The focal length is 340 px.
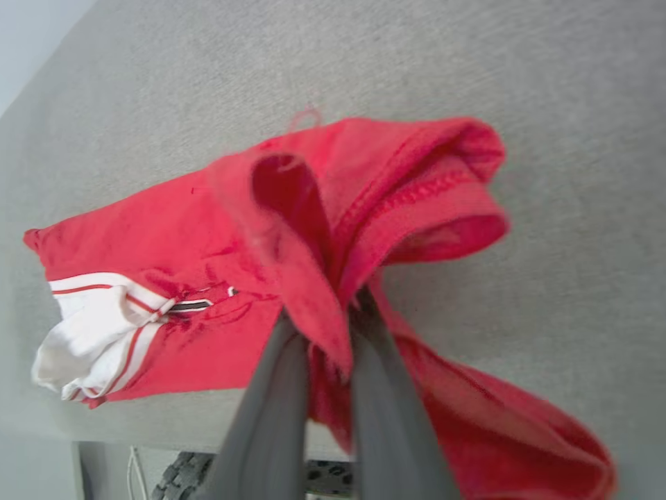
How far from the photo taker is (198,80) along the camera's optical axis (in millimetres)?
253

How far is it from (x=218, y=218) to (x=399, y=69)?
14.7 cm

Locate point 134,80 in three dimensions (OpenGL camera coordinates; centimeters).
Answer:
(-17.9, 15.4, -29.5)

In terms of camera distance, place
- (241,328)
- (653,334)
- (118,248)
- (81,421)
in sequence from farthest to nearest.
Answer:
(81,421) > (118,248) > (241,328) > (653,334)

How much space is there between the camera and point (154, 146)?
0.274 meters

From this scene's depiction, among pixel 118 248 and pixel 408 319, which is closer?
pixel 408 319

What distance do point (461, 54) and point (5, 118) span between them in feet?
2.166

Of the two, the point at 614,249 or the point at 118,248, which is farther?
the point at 118,248

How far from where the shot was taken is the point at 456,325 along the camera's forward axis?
0.177m

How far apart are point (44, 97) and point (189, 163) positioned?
1.069 ft

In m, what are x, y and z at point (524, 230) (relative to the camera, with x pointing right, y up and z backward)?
(0.090, 0.009, -0.160)

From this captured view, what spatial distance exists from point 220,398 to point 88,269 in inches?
6.61

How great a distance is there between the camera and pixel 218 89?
0.242 meters

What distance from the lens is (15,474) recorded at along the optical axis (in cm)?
76.6

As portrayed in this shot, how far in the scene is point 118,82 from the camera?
1.018 feet

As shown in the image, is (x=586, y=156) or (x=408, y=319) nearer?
(x=586, y=156)

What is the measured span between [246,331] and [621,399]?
206 millimetres

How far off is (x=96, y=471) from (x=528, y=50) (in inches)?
52.37

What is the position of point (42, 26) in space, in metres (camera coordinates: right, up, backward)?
(-0.525, 0.405, -0.565)

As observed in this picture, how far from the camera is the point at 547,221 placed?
15.6cm

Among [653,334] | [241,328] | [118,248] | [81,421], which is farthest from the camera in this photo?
[81,421]

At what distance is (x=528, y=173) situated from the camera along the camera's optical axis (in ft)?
0.519

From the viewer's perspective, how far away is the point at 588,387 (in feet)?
0.505
